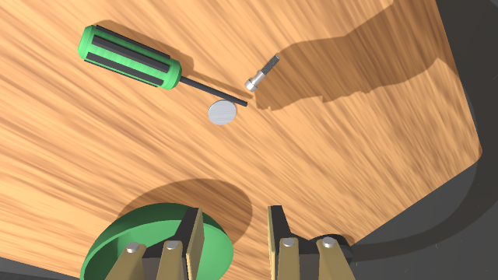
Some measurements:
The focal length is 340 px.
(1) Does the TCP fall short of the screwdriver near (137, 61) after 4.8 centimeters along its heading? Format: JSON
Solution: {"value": true}
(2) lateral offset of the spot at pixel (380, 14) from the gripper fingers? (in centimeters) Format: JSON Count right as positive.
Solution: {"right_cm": 10.7}
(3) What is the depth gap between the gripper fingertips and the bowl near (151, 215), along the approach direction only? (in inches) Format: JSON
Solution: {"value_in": 3.6}
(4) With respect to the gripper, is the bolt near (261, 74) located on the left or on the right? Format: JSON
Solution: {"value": "right"}
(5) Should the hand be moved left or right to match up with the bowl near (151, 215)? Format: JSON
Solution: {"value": "left"}
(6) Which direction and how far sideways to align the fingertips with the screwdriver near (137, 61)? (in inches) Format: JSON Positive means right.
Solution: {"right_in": -2.4}
